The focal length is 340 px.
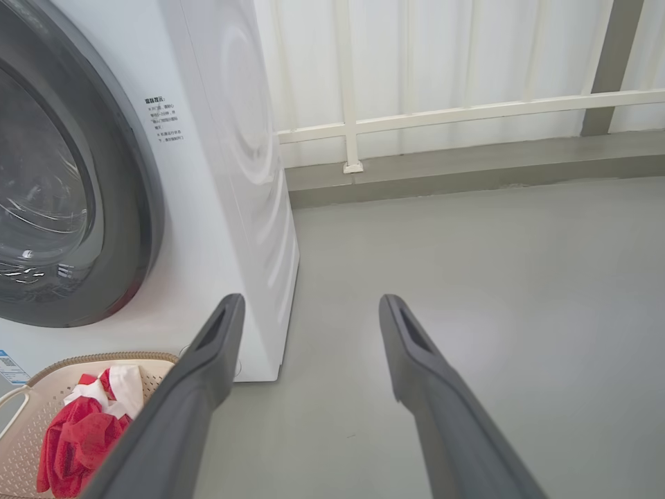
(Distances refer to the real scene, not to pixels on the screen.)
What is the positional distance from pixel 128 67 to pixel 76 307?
33.9 cm

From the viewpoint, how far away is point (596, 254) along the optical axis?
882mm

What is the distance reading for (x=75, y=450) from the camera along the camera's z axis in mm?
426

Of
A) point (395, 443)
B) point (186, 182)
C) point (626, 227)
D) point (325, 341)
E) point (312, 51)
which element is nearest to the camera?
point (186, 182)

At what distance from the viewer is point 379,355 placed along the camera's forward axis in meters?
0.669

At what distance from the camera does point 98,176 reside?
0.380 metres

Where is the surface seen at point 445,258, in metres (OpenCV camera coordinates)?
(0.294, 0.026, 0.932)

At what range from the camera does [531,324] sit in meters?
0.704

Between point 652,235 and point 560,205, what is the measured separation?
24.7 centimetres

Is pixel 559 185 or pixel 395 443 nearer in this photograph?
pixel 395 443

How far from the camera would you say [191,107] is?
365mm

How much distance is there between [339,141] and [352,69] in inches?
10.01

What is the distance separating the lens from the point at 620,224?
0.976 m

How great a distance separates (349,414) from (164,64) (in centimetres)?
55.5

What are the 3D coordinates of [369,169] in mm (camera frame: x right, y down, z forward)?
(138, -309, 1368)

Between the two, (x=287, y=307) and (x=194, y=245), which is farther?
(x=287, y=307)

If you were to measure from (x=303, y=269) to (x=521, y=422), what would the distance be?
2.000ft

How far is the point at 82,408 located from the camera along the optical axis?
44.1 centimetres

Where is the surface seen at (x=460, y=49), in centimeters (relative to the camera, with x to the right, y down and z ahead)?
(42.4, -66.5, 121.7)

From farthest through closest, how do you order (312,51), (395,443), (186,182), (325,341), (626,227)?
(312,51) → (626,227) → (325,341) → (395,443) → (186,182)

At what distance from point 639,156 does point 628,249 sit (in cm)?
50.8

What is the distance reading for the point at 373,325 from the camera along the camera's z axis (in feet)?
2.444

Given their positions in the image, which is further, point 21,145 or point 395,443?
point 395,443
